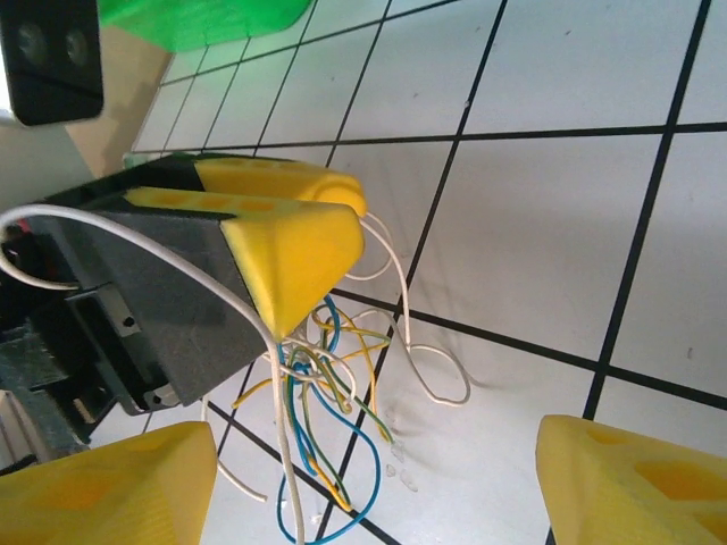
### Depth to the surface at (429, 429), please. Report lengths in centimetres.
20

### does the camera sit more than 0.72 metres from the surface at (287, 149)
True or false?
false

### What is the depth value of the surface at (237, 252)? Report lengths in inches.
4

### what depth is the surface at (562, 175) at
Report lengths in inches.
8

